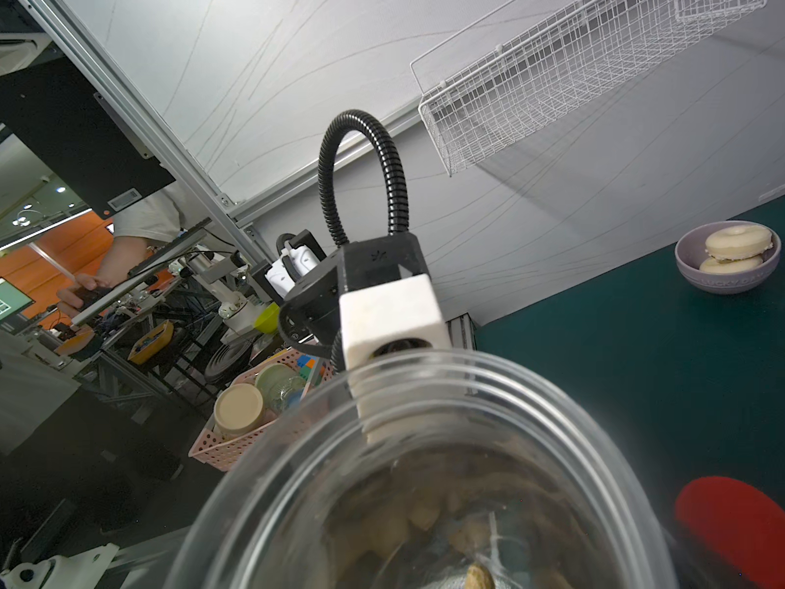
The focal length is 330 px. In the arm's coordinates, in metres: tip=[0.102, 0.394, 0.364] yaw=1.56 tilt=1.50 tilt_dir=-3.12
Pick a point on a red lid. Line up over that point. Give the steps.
Red lid: at (744, 531)
Where the gripper would land: below the picture
Error right in the picture ≈ 0.122 m
Error up in the picture ≈ 0.055 m
Picture right, in the arm's axes = (cos(yaw), sin(yaw)) = (cos(1.56), sin(1.56)) = (0.011, 1.000)
Picture up, in the arm's axes = (-sin(yaw), cos(yaw)) = (-1.000, 0.011)
Move = error right × picture right + error up × picture up = 0.122 × (0.011, 1.000) + 0.055 × (-1.000, 0.011) = (-0.054, 0.123) m
Target = tip + move = (0.102, 0.394) + (-0.054, 0.123) = (0.048, 0.517) m
Distance to move = √((-0.054)² + 0.123²) = 0.134 m
Already lined up (within 0.02 m)? 0.134 ≥ 0.02, so no
